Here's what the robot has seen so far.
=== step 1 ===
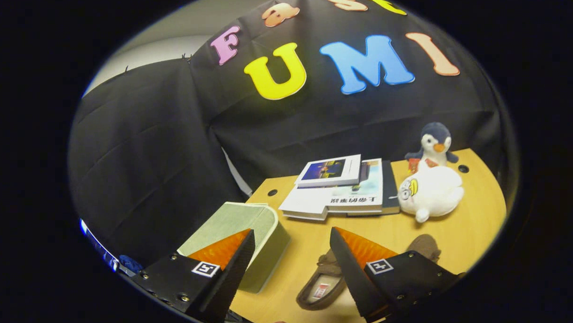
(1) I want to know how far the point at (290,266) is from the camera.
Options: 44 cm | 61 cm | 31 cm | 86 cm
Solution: 31 cm
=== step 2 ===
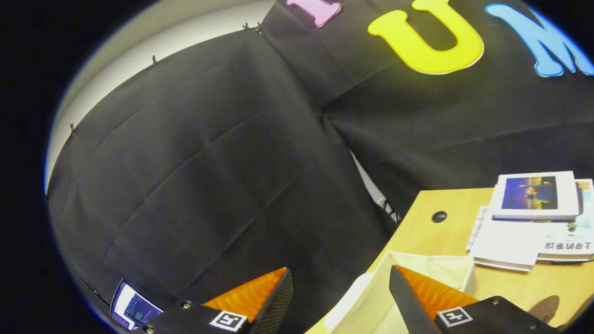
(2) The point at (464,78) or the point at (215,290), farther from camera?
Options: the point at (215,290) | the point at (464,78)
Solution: the point at (215,290)
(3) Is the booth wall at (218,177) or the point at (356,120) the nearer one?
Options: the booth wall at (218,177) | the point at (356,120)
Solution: the booth wall at (218,177)
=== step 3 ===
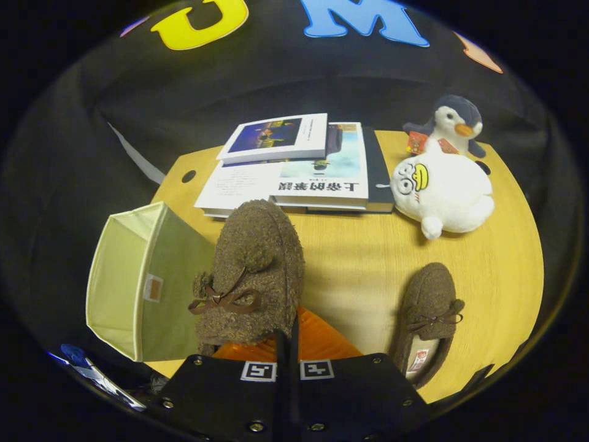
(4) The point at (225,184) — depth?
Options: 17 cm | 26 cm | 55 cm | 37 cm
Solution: 37 cm
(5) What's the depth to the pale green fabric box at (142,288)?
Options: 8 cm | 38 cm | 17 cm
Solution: 17 cm
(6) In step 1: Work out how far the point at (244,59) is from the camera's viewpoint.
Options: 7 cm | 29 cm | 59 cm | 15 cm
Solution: 59 cm
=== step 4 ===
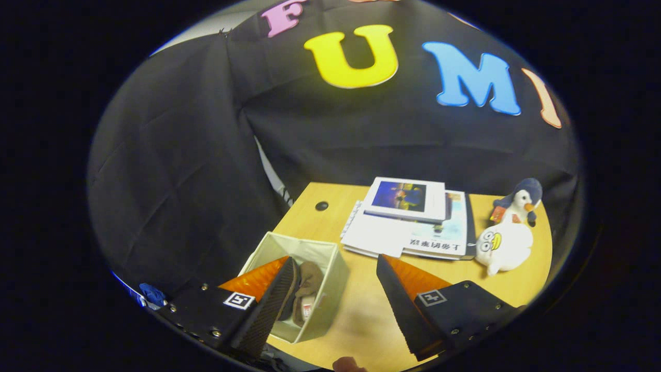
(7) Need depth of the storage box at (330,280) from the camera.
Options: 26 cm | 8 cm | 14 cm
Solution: 26 cm
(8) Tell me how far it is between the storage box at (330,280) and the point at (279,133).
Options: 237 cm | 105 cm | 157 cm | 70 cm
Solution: 70 cm
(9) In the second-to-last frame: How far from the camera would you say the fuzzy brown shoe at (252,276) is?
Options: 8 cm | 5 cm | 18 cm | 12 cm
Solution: 12 cm
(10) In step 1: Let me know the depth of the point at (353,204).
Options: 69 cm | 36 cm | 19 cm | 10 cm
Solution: 36 cm
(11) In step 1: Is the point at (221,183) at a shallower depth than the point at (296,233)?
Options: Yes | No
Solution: No
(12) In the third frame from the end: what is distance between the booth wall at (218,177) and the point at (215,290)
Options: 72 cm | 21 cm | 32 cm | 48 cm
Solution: 48 cm
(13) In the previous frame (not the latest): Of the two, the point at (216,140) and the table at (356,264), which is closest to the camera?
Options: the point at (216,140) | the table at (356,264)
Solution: the table at (356,264)
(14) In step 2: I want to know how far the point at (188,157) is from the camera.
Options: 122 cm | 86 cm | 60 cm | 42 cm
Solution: 60 cm
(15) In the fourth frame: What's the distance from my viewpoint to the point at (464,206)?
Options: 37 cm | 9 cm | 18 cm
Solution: 37 cm
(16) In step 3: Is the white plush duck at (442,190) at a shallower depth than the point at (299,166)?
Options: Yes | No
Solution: Yes
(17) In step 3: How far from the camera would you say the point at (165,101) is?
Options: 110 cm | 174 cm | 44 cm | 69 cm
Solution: 44 cm
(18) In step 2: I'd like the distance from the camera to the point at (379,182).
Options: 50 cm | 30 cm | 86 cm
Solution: 86 cm
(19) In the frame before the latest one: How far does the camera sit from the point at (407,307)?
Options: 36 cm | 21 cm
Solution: 21 cm
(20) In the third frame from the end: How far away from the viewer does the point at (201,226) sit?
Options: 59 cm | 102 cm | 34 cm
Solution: 59 cm
